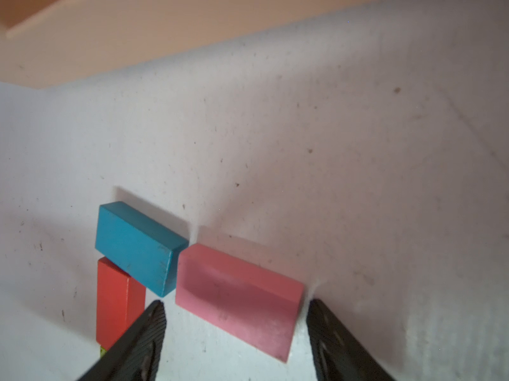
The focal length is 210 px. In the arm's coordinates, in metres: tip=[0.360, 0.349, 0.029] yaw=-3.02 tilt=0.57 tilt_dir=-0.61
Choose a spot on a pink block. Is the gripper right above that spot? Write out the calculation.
Pink block: pixel (238, 297)
Where the gripper would land: (243, 308)
Offset right in the image ≈ -0.002 m
Offset up in the image ≈ 0.004 m
Image right, in the arm's axes = (cos(yaw), sin(yaw)) = (cos(-3.02), sin(-3.02)) = (-0.993, -0.121)
Image up, in the arm's axes = (-sin(yaw), cos(yaw)) = (0.121, -0.993)
Move = offset right × image right + offset up × image up = -0.002 × (-0.993, -0.121) + 0.004 × (0.121, -0.993) = (0.002, -0.004) m
Goal = tip + move = (0.360, 0.349) + (0.002, -0.004) = (0.362, 0.345) m
Length of the move = √(0.002² + (-0.004)²) = 0.004 m
Lined up (within 0.02 m)? 0.004 < 0.02, so yes
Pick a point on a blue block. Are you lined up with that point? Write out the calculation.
Blue block: pixel (134, 244)
Where the gripper would land: (243, 308)
Offset right in the image ≈ -0.070 m
Offset up in the image ≈ 0.018 m
Image right, in the arm's axes = (cos(yaw), sin(yaw)) = (cos(-3.02), sin(-3.02)) = (-0.993, -0.121)
Image up, in the arm's axes = (-sin(yaw), cos(yaw)) = (0.121, -0.993)
Move = offset right × image right + offset up × image up = -0.070 × (-0.993, -0.121) + 0.018 × (0.121, -0.993) = (0.072, -0.009) m
Goal = tip + move = (0.360, 0.349) + (0.072, -0.009) = (0.432, 0.340) m
Length of the move = √(0.072² + (-0.009)²) = 0.073 m
Lined up (within 0.02 m)? 0.073 ≥ 0.02, so no
